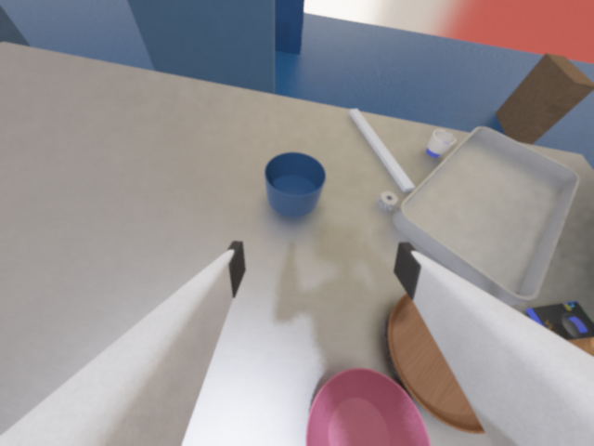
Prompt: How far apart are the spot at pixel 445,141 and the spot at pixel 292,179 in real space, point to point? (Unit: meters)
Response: 0.341 m

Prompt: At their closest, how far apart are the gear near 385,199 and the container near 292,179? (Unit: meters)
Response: 0.102 m

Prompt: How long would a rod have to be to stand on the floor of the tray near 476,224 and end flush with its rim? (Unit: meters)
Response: 0.026 m

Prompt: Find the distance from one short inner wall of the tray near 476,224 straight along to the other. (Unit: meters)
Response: 0.359 m

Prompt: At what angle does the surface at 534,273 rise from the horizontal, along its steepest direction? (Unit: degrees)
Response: 90°

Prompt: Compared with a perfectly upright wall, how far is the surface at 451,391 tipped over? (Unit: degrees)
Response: 90°

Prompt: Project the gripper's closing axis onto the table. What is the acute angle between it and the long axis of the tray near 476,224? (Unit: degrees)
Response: 45°

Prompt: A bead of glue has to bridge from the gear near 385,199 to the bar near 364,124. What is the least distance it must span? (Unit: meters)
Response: 0.034 m

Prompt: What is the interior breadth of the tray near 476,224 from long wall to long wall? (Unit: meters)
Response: 0.196 m

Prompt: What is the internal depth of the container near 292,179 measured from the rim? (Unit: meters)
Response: 0.048 m

